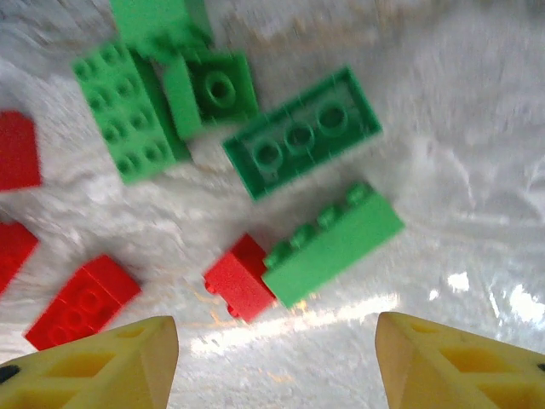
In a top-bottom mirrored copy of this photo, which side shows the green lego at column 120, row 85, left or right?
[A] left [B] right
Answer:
A
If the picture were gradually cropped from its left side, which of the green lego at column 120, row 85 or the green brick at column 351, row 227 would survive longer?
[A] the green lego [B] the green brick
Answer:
B
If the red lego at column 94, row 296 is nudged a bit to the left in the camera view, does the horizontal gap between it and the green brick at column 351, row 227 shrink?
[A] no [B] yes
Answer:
A
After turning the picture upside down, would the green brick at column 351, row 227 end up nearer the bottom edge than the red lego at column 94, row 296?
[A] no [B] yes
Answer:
B
